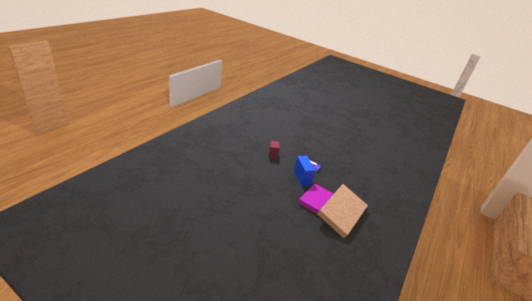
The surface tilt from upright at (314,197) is 90 deg.
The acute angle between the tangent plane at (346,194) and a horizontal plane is 17 deg.
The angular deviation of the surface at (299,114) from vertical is 90 deg.
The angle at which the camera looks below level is 35 deg.
